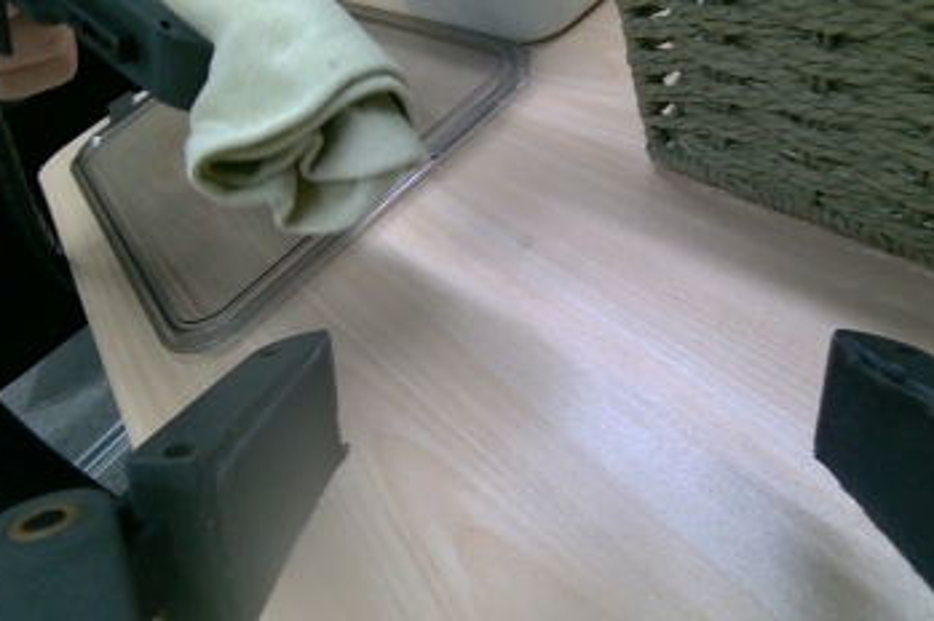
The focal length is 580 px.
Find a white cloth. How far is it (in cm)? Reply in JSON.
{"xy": [303, 145], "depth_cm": 14.1}
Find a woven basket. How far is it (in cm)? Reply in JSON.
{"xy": [887, 116], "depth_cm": 12.8}
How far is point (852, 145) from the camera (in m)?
0.140
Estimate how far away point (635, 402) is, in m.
0.154
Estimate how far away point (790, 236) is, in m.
0.168
